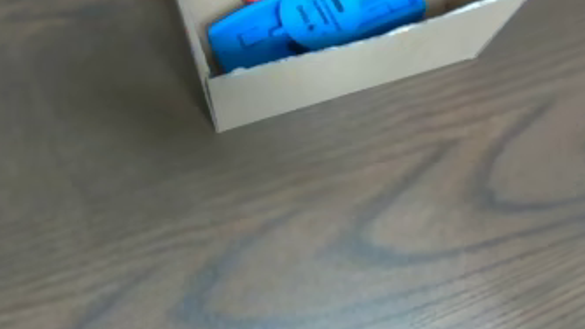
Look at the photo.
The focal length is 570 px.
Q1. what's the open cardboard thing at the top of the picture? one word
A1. box

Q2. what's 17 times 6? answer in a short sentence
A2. 17 times 6 is 102.

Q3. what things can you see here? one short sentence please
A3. there's an open cardboard box with some blue plastic items and a bit of something red inside, sitting on a wood-grain surface.

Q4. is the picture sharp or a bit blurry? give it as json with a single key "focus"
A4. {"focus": "a bit blurry"}

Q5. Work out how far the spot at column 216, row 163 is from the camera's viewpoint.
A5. 381 millimeters

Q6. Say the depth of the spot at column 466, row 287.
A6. 370 millimeters

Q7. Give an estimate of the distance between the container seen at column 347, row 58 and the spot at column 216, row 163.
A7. 117 millimeters

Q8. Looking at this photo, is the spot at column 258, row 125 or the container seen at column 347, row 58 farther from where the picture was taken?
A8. the spot at column 258, row 125

